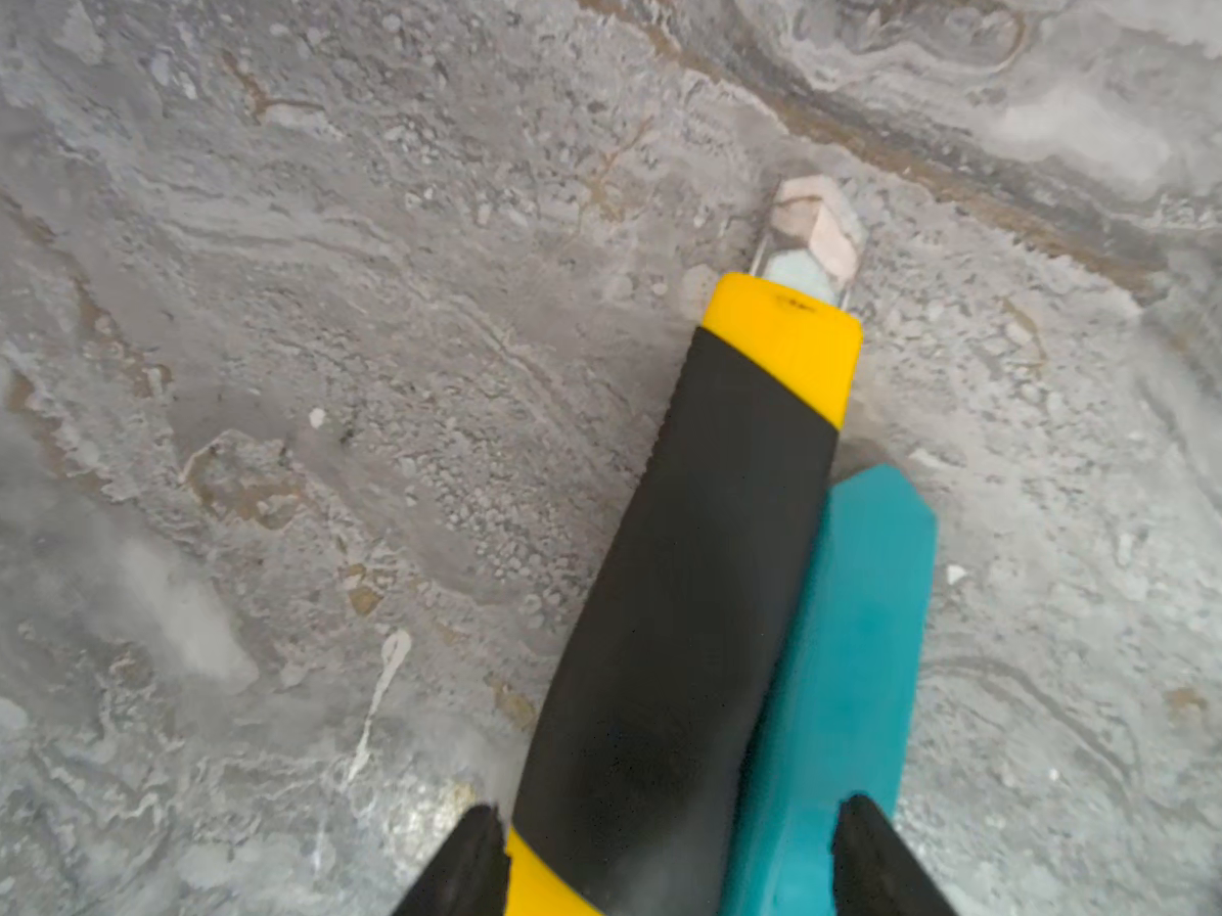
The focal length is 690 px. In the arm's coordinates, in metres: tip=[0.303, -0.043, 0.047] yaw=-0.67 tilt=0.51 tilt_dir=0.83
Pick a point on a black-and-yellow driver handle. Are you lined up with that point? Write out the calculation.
Black-and-yellow driver handle: at (622, 823)
Going straight down, the gripper lands at: (655, 779)
Error right in the image ~ -0.006 m
Error up in the image ~ -0.006 m
Image right, in the arm's axes = (cos(yaw), sin(yaw)) = (cos(-0.67), sin(-0.67)) = (0.784, -0.621)
Image up, in the arm's axes = (-sin(yaw), cos(yaw)) = (0.621, 0.784)
Move = error right * image right + error up * image up = -0.006 * (0.784, -0.621) + (-0.006) * (0.621, 0.784) = (-0.008, -0.001) m
Goal = tip + move = (0.303, -0.043) + (-0.008, -0.001) = (0.295, -0.044) m
Distance to move = sqrt((-0.008)**2 + (-0.001)**2) = 0.008 m
Lined up (within 0.02 m)? 0.008 < 0.02, so yes
